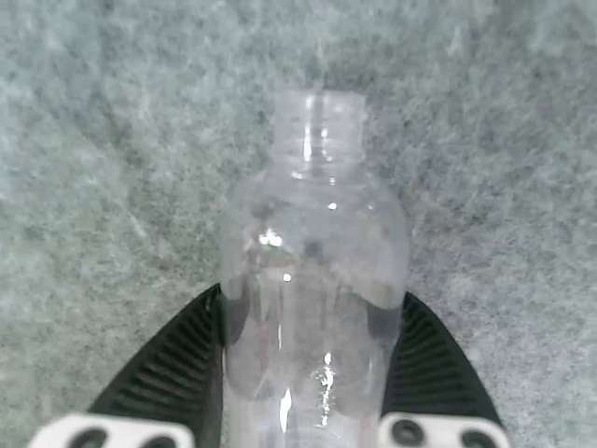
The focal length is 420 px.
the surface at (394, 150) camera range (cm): 11.9
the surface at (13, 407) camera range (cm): 13.7
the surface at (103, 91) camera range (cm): 10.8
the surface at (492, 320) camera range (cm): 14.1
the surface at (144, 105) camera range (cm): 11.0
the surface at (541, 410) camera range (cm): 15.5
